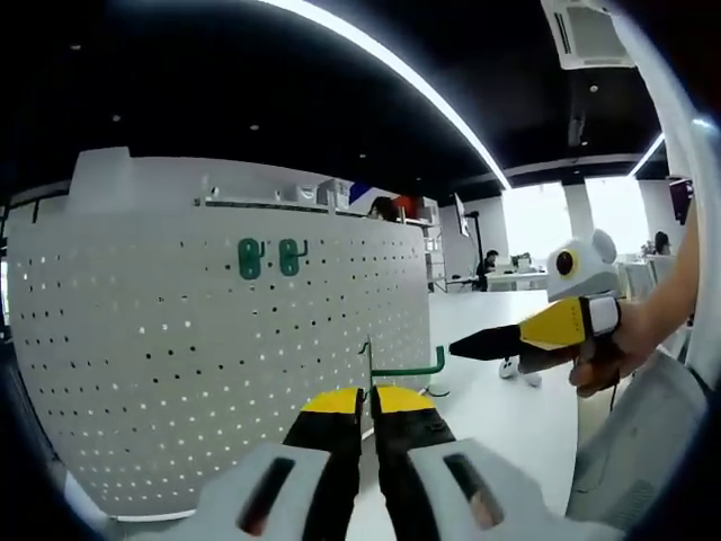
**Camera distance of the spot at 554,285?
A: 17.9 cm
B: 8.9 cm
C: 36.3 cm**
A

**depth check: the white perforated mounting plate at 169,338 beyond the spot at 303,224?
A: No
B: Yes**
A

**Estimate how far from the lens the spot at 514,151 is.
A: 709.5 cm
B: 325.3 cm**
B

**For this image, determine the depth of the spot at 278,317.
A: 16.0 cm
B: 26.1 cm**
B

**How far from the camera would you say the spot at 447,192 is?
A: 235.0 cm
B: 486.8 cm**
B

**Give me the direct distance from the white perforated mounting plate at 169,338 to the spot at 514,151.
A: 482.8 cm
B: 986.1 cm**
A

**How far is the spot at 450,200 from me, looking through this camera?
A: 986.9 cm
B: 503.1 cm**
B

